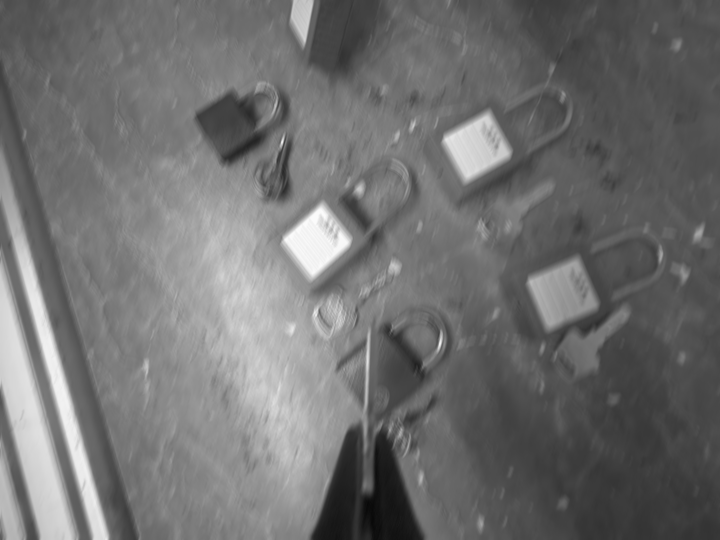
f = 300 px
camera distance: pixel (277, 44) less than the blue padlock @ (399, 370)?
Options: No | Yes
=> No
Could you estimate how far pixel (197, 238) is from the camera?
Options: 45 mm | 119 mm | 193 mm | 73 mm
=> 193 mm
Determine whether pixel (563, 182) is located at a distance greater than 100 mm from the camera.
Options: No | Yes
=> Yes
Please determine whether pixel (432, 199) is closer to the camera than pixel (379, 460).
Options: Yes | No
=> No
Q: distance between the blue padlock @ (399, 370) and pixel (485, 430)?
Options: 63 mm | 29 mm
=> 63 mm
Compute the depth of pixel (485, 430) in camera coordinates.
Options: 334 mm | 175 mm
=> 175 mm
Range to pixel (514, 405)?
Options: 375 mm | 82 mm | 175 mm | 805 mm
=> 175 mm
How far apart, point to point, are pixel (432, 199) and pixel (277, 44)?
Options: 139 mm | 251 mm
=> 139 mm
